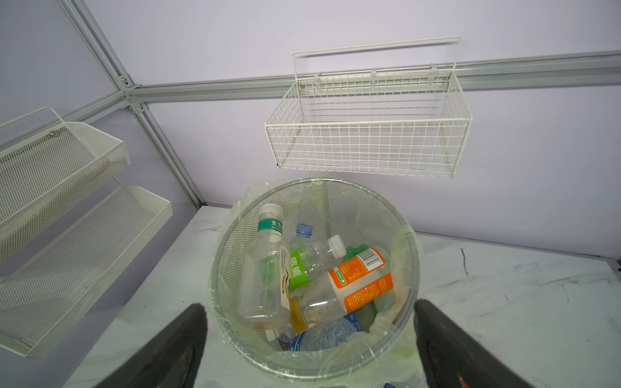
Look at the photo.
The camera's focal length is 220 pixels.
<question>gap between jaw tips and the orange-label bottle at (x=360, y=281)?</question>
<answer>Measured from the fingertips, the orange-label bottle at (x=360, y=281) is 22.1 centimeters away.</answer>
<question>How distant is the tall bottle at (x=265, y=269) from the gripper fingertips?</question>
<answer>The Euclidean distance from the gripper fingertips to the tall bottle at (x=265, y=269) is 20.5 centimeters.</answer>
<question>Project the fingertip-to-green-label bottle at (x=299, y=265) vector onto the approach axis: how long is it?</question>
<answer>Projected onto the approach axis, the distance from the fingertips to the green-label bottle at (x=299, y=265) comes to 18.5 centimeters.</answer>
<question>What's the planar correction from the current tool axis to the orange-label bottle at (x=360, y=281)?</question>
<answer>The alignment correction needed for the orange-label bottle at (x=360, y=281) in the gripper's frame is 7.0 centimeters right and 14.7 centimeters down.</answer>
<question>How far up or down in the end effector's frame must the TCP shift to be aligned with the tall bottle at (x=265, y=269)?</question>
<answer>The up/down offset of the tall bottle at (x=265, y=269) from the tool axis, in the tool frame, is 12.8 centimeters down.</answer>
